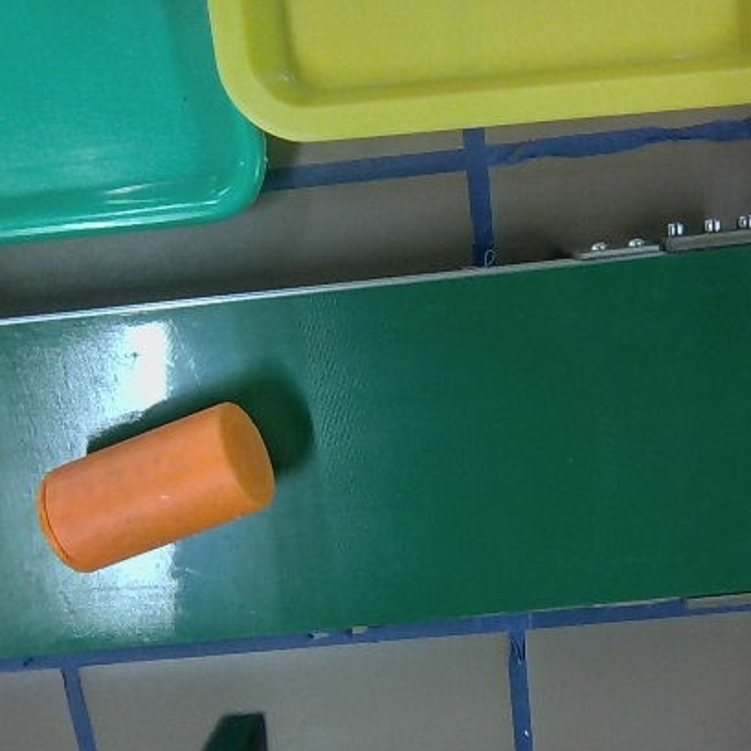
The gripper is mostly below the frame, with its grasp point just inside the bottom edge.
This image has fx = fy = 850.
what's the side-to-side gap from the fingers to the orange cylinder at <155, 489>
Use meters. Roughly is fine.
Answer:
Left 0.13 meters.
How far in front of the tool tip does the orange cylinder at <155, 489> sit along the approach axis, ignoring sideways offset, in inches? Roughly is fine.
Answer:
7 inches.
